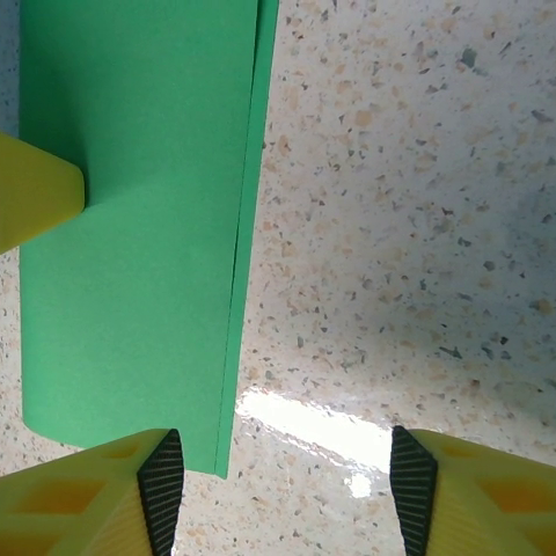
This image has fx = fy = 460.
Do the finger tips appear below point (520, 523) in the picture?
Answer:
No.
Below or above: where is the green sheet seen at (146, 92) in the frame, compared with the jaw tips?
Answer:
Above.
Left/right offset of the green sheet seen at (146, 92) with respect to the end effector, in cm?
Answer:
4.5 cm to the left.
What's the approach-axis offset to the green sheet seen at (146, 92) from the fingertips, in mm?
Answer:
89 mm.
